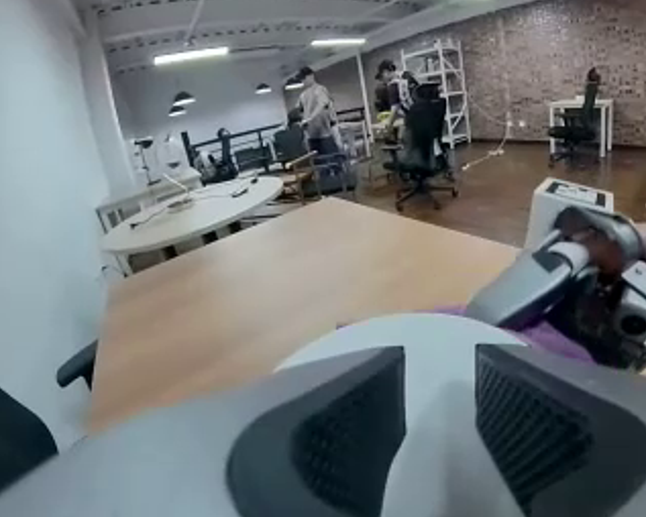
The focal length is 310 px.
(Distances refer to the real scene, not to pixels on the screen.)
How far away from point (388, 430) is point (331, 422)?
0.04 meters

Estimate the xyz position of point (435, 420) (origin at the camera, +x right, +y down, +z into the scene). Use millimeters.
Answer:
(41, 67, 115)

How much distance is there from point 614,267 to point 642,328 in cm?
4.2

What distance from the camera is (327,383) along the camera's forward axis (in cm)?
9.0

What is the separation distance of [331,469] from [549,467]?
0.202 ft

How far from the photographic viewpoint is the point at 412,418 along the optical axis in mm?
118

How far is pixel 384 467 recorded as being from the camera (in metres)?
0.10

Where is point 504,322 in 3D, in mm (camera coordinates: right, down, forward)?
(82, 33, 127)

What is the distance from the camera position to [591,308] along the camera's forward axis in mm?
140

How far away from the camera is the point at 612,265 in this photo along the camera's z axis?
135 millimetres

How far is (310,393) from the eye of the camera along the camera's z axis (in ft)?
0.28

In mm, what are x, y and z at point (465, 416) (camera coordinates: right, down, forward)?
(52, 65, 109)

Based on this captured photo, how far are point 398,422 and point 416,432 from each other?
17 mm

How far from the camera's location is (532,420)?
0.07m

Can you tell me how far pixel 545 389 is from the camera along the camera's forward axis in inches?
2.59

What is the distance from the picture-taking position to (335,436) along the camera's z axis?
84 millimetres
